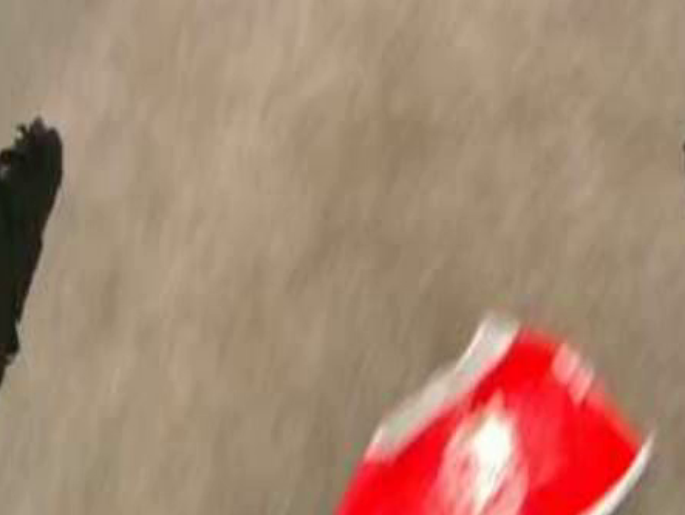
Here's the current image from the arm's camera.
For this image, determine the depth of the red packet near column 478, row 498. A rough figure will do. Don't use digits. thirty-eight centimetres
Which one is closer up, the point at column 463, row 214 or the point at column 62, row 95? the point at column 463, row 214
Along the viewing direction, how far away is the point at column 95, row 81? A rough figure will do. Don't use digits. fifty-seven centimetres
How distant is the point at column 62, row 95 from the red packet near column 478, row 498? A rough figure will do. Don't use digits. thirty-eight centimetres
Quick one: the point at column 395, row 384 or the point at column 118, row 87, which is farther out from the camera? the point at column 118, row 87
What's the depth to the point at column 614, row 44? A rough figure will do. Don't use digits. fifty-four centimetres
